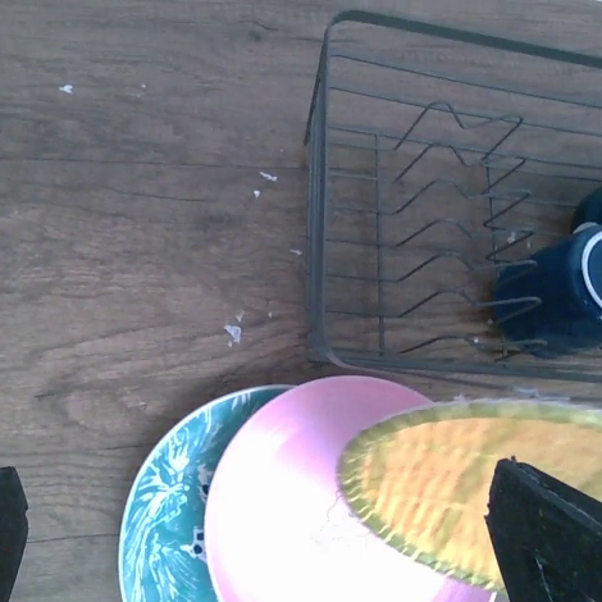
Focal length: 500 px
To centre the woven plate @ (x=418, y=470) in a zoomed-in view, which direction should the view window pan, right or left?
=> right
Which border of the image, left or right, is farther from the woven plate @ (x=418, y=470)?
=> left
